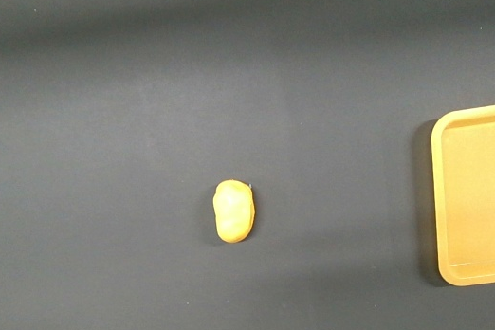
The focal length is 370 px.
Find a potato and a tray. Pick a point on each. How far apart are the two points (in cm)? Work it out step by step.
Potato: pixel (234, 210), depth ~ 53.5 cm
Tray: pixel (443, 213), depth ~ 54.7 cm
Difference in the image plane ~ 31.3 cm
Depth difference = 54.7 - 53.5 = 1.2 cm
Distance = sqrt(difference in the image plane**2 + depth difference**2) = sqrt(31.3**2 + 1.2**2) = 31.3 cm
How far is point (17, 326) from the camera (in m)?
0.633
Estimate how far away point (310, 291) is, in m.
0.601
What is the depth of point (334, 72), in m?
0.546
